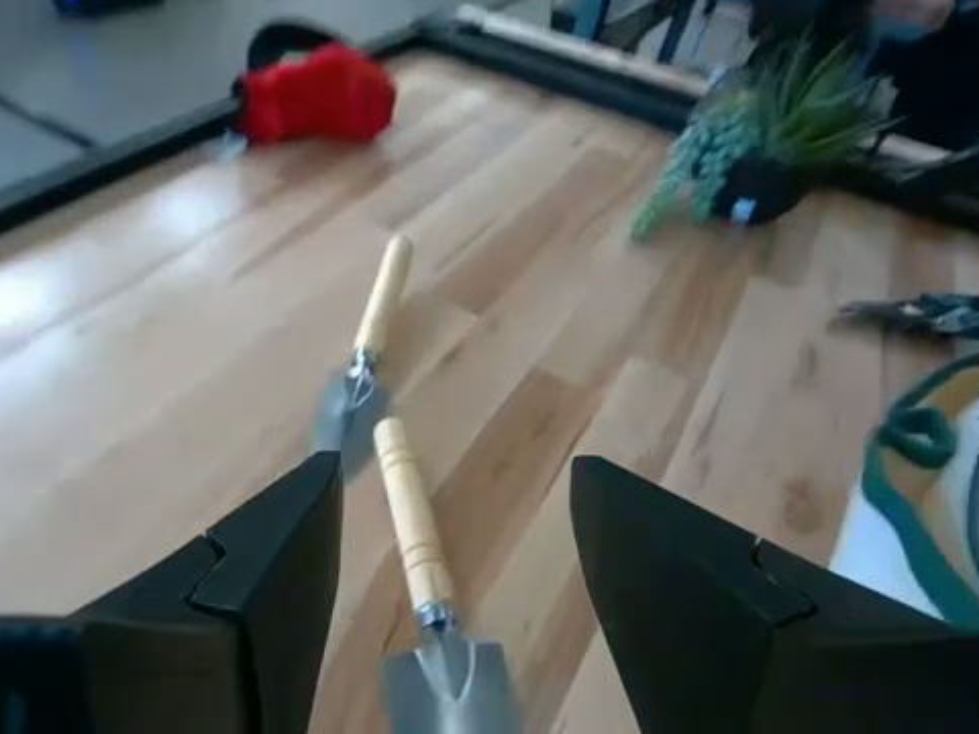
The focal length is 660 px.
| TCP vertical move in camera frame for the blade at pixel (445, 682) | down |
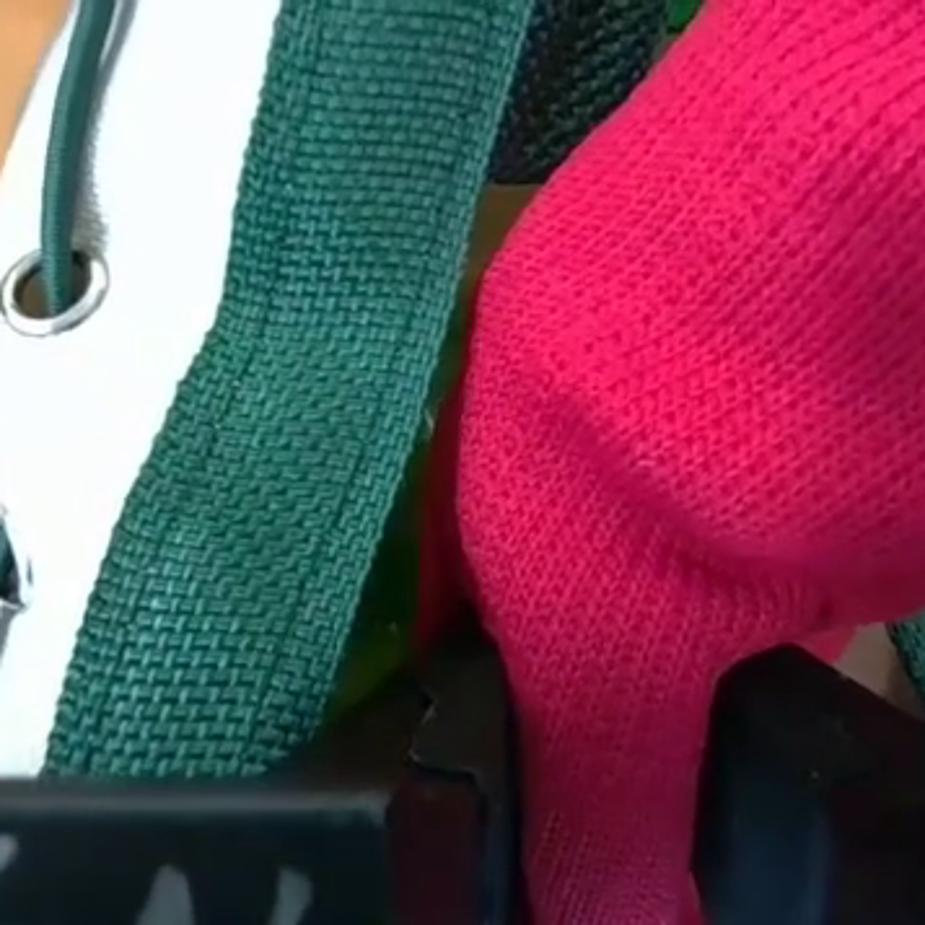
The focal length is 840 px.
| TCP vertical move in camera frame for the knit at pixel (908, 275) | up |
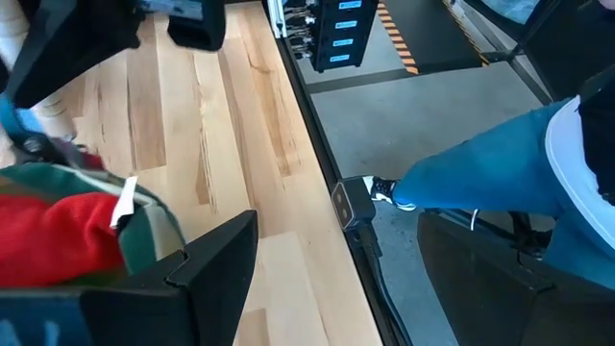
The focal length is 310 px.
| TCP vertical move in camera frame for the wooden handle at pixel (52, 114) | up |
